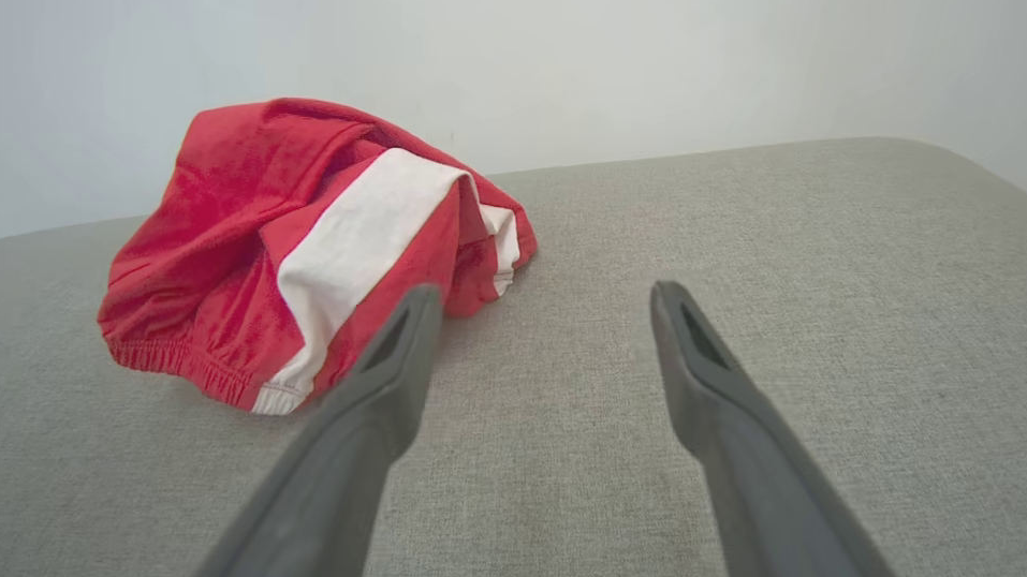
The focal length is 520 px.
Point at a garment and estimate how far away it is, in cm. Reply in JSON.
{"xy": [317, 216], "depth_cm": 22.3}
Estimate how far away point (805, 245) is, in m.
0.325
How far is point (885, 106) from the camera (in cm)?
60.6
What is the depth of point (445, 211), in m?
0.226
